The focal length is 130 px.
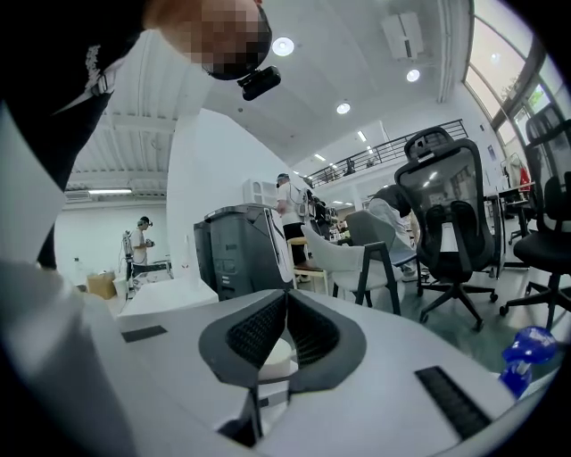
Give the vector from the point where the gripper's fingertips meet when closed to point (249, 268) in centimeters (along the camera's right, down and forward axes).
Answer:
(-28.1, 27.4, 87.9)

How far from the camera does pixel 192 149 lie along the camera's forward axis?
1187 mm

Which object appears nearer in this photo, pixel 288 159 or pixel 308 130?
pixel 308 130

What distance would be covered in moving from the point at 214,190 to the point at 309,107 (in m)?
5.28

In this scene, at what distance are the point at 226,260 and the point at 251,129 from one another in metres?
6.36

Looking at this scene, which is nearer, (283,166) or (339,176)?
(283,166)

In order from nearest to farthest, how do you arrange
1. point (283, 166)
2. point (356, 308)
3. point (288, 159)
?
point (356, 308) < point (283, 166) < point (288, 159)

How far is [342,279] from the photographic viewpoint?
0.66m

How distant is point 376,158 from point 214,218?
5996mm

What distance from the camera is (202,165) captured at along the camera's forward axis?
201.6cm

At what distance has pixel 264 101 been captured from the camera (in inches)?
157.85

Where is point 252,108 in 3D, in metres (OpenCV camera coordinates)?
(-1.334, -4.569, 4.222)

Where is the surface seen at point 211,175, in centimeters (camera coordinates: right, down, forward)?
(-133.1, -87.6, 210.6)

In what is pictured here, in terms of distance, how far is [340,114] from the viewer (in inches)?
179.03

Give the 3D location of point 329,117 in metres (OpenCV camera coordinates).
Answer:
(1.866, -4.746, 4.863)

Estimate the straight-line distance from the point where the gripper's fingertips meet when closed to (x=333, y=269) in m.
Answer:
0.60

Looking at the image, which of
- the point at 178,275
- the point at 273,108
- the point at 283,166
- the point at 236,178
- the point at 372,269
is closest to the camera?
the point at 372,269

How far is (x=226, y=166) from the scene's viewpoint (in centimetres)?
237.6

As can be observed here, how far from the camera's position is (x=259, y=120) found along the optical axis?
4.85 metres

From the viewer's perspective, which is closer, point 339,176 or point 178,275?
point 178,275

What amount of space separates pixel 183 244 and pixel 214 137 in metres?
2.41

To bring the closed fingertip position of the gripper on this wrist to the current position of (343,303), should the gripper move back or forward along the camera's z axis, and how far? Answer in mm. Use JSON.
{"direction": "back", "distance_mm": 23}

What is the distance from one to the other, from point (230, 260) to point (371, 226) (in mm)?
1060

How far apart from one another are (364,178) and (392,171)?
1062mm

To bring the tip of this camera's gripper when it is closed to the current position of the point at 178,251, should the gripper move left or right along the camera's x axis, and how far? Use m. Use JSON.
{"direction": "left", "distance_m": 0.986}

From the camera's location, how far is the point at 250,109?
4236 mm

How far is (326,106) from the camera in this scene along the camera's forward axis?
4.34 meters
